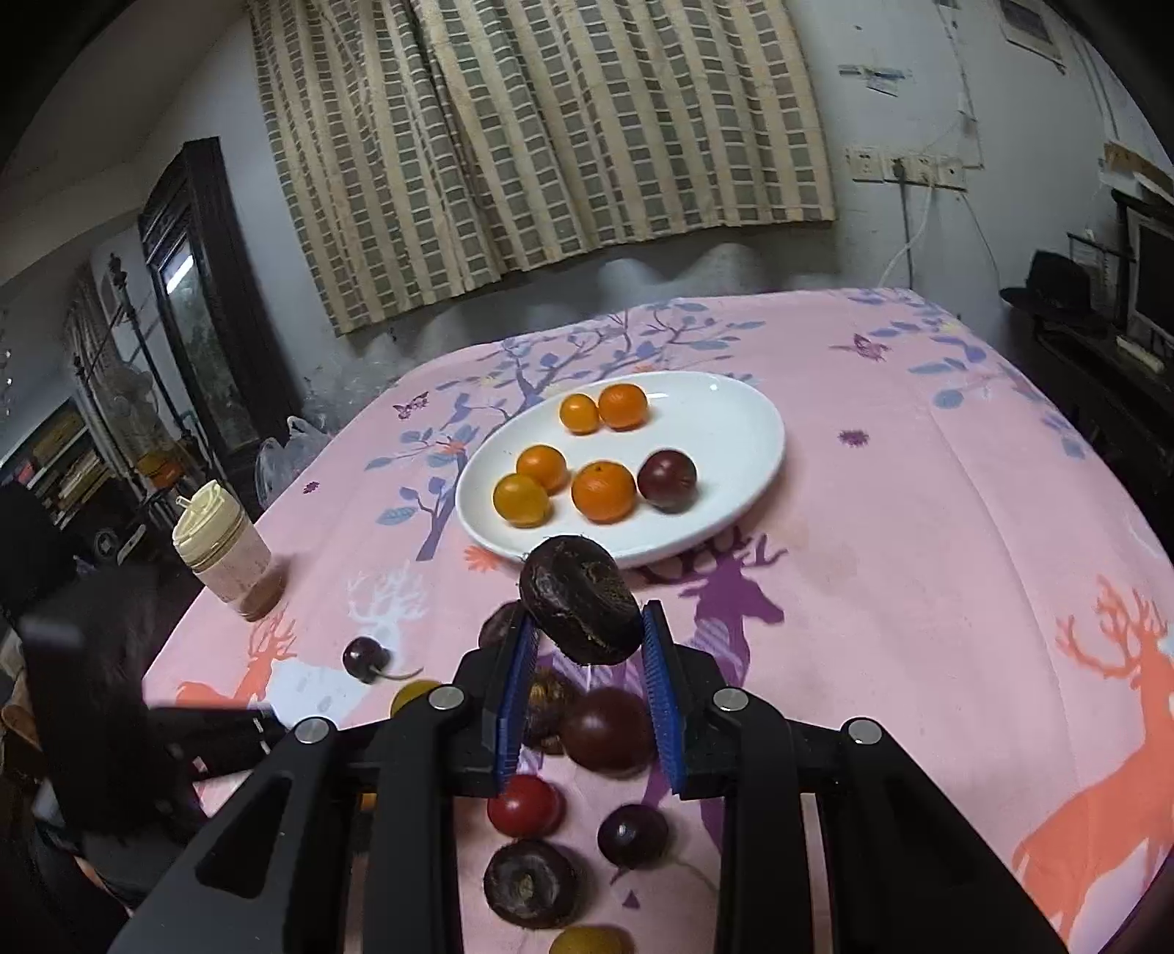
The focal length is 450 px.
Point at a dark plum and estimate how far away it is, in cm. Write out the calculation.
Location: (667, 478)
Endpoints: (666, 450), (666, 512)
Size in pixels = 512 − 450 = 62 px
Real size ≈ 4.1 cm
Distance = focal length × real size / size in pixels = 450 × 4.1 / 62 = 29.8 cm
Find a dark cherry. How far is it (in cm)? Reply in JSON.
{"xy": [363, 658], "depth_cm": 25.1}
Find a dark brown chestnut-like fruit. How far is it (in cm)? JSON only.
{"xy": [580, 598], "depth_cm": 10.5}
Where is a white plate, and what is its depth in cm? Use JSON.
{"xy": [741, 440], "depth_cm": 33.5}
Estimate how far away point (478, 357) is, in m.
0.701
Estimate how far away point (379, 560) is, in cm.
35.5
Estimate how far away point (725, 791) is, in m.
0.064
